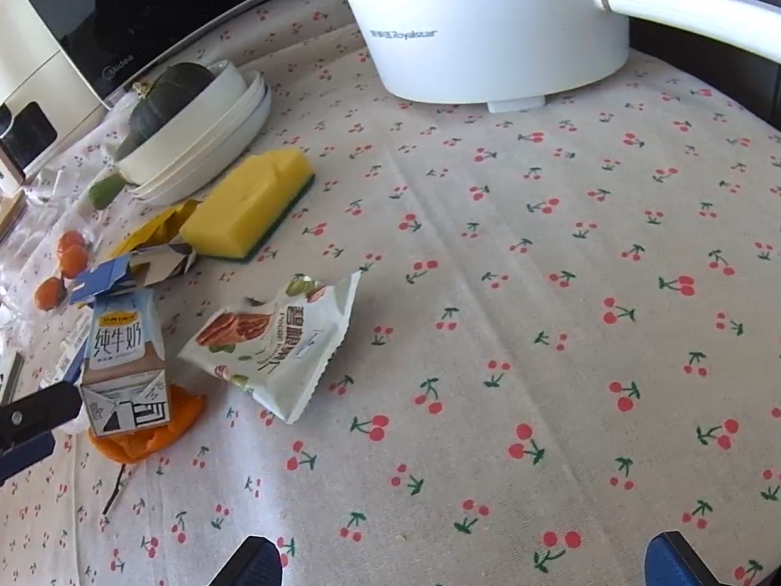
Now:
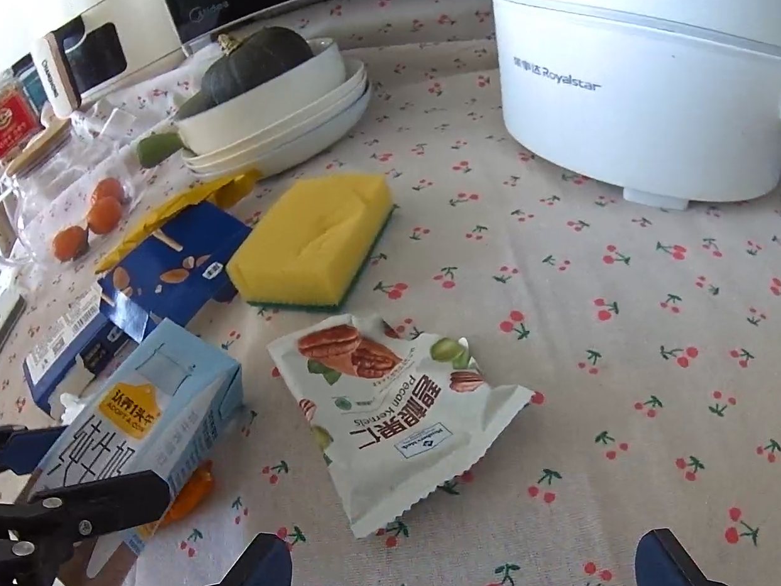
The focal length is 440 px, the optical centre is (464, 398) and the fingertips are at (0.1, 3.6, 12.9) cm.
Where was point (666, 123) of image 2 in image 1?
[496, 41]
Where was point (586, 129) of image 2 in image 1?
[439, 66]
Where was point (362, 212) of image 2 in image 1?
[272, 180]
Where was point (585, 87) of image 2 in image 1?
[426, 35]
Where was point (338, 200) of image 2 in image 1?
[255, 176]
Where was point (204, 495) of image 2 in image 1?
[199, 410]
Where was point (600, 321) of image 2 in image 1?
[476, 201]
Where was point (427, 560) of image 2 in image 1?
[369, 393]
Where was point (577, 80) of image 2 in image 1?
[419, 32]
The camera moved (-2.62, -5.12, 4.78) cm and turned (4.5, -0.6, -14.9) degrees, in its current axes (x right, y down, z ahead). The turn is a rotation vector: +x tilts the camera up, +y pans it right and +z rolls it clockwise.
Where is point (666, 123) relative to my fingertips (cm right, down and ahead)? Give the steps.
Match in image 1: (496, 41)
Lens distortion: too large to triangulate
Depth ≈ 17.0 cm
Right of the camera ≈ 10.0 cm
Down from the camera ≈ -13.6 cm
From the fingertips = (right, down, depth) - fingertips = (10.0, -13.6, 17.0) - (0.1, 3.6, 12.9) = (9.9, -17.2, 4.1) cm
Would closing now pinch that exact spot? no
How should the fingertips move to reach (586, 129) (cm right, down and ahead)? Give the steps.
Match in image 1: (439, 66)
Lens distortion: too large to triangulate
Depth ≈ 19.2 cm
Right of the camera ≈ 6.4 cm
Down from the camera ≈ -14.0 cm
From the fingertips = (right, down, depth) - fingertips = (6.4, -14.0, 19.2) - (0.1, 3.6, 12.9) = (6.3, -17.6, 6.3) cm
Would closing now pinch that exact spot? no
